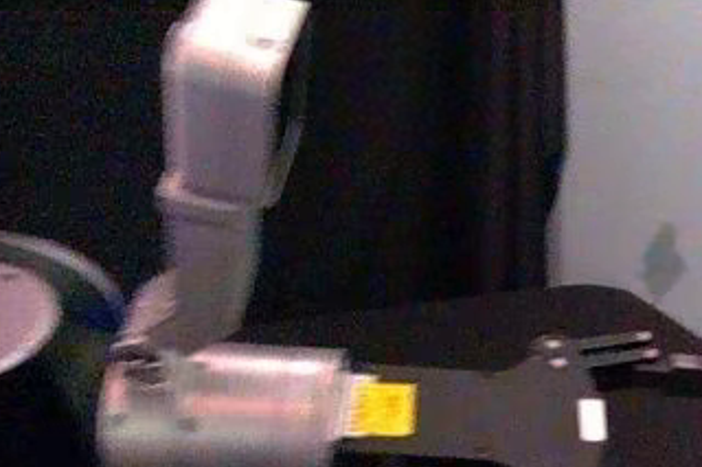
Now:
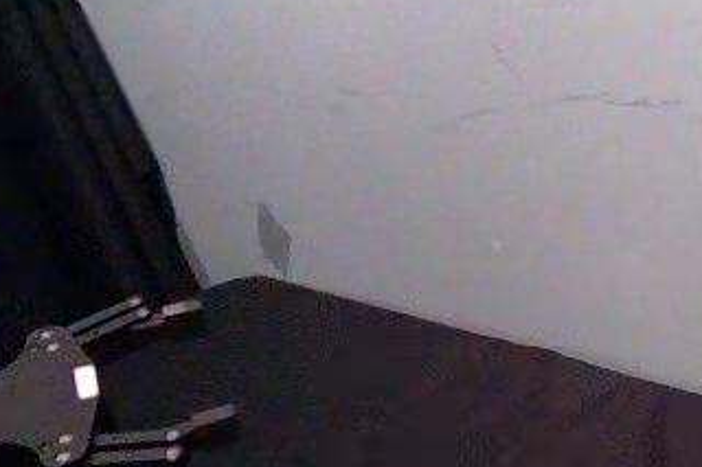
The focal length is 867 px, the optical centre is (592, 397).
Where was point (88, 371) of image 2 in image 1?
[594, 407]
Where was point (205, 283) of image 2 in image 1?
[555, 278]
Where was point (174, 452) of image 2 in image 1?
out of view
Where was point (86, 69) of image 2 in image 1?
[542, 40]
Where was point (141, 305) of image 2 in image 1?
[648, 343]
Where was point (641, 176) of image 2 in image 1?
out of view
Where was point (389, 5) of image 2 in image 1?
out of view
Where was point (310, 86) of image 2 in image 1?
out of view
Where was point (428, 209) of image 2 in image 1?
out of view
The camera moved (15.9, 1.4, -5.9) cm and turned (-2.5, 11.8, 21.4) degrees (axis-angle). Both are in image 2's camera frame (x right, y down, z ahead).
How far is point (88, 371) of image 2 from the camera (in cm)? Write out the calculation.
Same point in image 1: (594, 407)
Lens distortion: small
Without the rotation = (594, 407) rotated by (2.5, -11.8, -21.4) degrees = (414, 402)
Shift in x = 414 - 88 = 326 px
Pixels from centre = 414 - 592 = -178 px
Depth = (focal length * move right - pixels from centre * move ahead) / shift = (867 * 15.9 - (-178) * (-5.9)) / 326 = (13785.3 - 1050.2) / 326 = 12735.1 / 326 = 39.1 cm
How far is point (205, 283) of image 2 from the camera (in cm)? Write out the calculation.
Same point in image 1: (555, 278)
Lens distortion: small
Without the rotation = (555, 278) rotated by (2.5, -11.8, -21.4) degrees = (325, 292)
Shift in x = 325 - 205 = 120 px
Pixels from centre = 325 - 592 = -267 px
Depth = (focal length * move right - pixels from centre * move ahead) / shift = (867 * 15.9 - (-267) * (-5.9)) / 120 = (13785.3 - 1575.3) / 120 = 12210 / 120 = 101.8 cm
